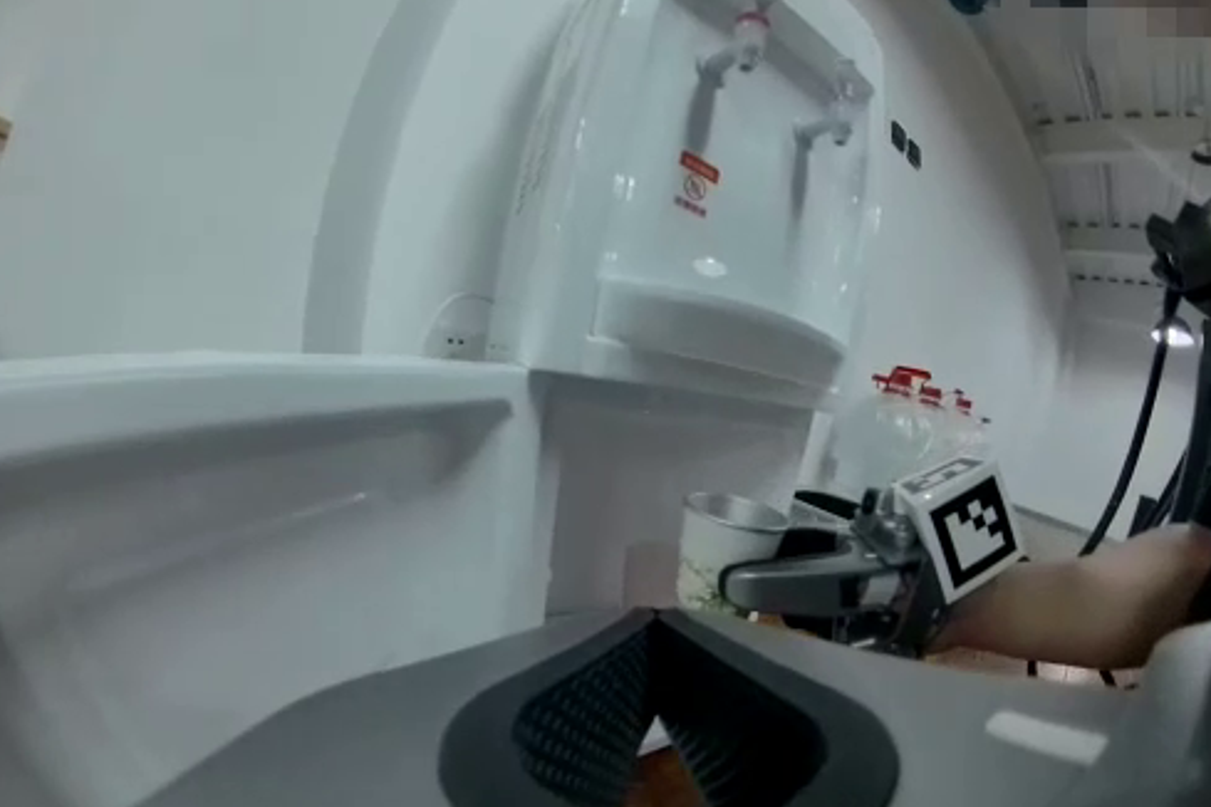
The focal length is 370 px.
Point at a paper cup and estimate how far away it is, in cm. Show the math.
Pixel: (724, 528)
Edges: (682, 549), (768, 559)
Size in pixels = sqrt((768 - 682)**2 + (559 - 549)**2) = 87 px
Actual size ~ 5.6 cm
Depth = focal length * actual size / size in pixels = 370 * 5.6 / 87 = 23.8 cm
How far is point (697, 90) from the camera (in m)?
0.228
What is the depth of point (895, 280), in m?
1.060
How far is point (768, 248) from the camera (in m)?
0.288
